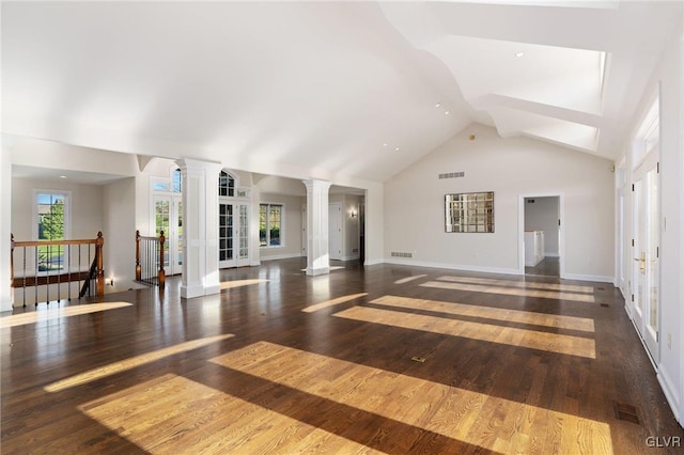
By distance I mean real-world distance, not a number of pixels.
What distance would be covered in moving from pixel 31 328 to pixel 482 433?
16.5ft

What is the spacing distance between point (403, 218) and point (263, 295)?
18.7 ft

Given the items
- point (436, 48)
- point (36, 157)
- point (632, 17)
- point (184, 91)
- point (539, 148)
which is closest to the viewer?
point (632, 17)

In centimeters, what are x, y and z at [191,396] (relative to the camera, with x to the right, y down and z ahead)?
(-110, 124, 249)

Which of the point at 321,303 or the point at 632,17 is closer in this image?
the point at 632,17

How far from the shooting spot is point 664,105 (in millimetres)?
2600

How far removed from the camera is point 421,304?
533 centimetres

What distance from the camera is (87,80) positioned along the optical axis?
3893 mm

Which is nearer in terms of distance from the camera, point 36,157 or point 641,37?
point 641,37

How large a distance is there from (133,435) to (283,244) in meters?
10.2

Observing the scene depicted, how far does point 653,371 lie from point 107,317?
6.10 metres

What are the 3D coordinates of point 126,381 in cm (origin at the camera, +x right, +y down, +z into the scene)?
(-174, 125, 274)

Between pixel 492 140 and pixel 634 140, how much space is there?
15.9 feet

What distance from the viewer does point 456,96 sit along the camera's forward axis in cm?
684

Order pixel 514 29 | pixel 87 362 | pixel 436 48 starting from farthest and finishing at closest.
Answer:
pixel 436 48 → pixel 87 362 → pixel 514 29

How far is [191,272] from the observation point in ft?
19.3

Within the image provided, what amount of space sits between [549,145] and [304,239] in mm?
8402

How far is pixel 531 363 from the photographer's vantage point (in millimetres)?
3078

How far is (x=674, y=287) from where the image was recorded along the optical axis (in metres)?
2.36

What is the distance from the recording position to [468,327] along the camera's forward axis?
417 cm

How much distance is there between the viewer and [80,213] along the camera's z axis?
884cm

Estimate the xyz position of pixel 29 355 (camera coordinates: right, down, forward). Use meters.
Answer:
(-3.02, 1.23, 3.28)

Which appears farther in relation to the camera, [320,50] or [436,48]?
[320,50]
